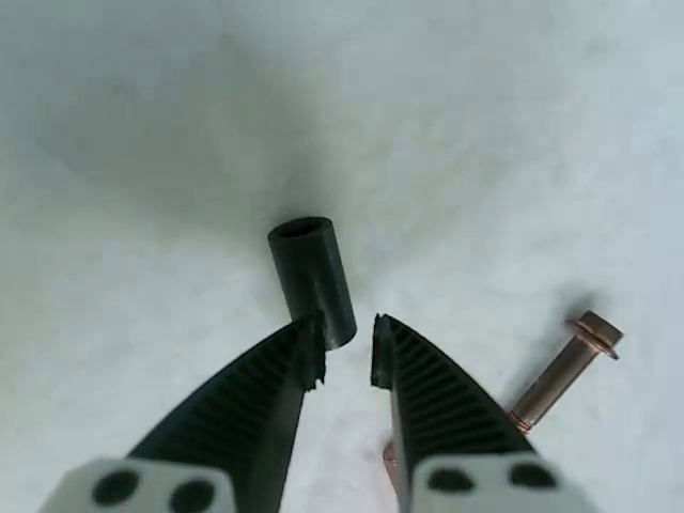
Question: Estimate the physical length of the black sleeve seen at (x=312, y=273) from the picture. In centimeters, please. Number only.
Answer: 3.8

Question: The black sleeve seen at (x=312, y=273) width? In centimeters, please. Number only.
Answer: 1.8

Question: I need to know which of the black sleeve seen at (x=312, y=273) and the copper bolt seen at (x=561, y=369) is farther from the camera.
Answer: copper bolt

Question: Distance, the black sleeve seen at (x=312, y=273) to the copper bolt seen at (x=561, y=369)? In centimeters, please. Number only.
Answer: 11.1

